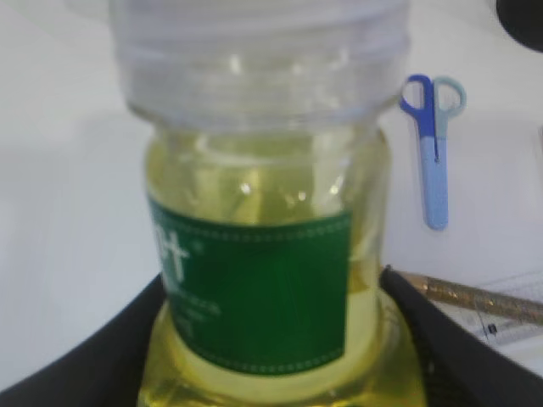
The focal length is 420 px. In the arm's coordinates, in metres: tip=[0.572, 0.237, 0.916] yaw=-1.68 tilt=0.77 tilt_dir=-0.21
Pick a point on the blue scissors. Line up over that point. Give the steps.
Blue scissors: at (433, 119)
Going straight down, the gripper lands at: (251, 335)
Gap right in the picture: about 0.133 m
Gap up in the picture: about 0.157 m
Picture right, in the arm's axes = (cos(yaw), sin(yaw)) = (cos(-1.68), sin(-1.68)) = (-0.109, -0.994)
Picture up, in the arm's axes = (-sin(yaw), cos(yaw)) = (0.994, -0.109)
Move = gap right * picture right + gap up * picture up = 0.133 * (-0.109, -0.994) + 0.157 * (0.994, -0.109) = (0.142, -0.149) m
Target = tip + move = (0.572, 0.237) + (0.142, -0.149) = (0.714, 0.088) m
Distance to move = sqrt(0.142^2 + (-0.149)^2) = 0.206 m
Already lined up (within 0.02 m)? 0.206 >= 0.02, so no
